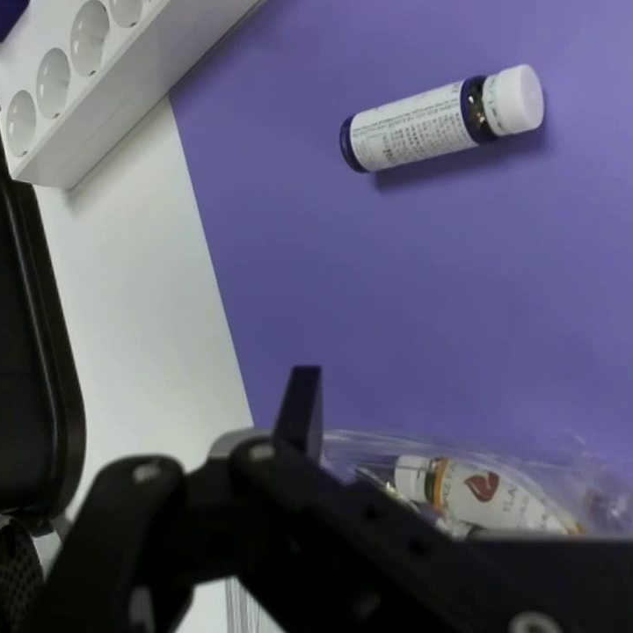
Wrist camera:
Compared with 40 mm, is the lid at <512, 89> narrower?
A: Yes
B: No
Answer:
A
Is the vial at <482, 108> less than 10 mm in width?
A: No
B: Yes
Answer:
A
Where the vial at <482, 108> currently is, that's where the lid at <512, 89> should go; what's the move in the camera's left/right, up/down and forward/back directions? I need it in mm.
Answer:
10 mm to the left; 5 mm down; 7 mm forward
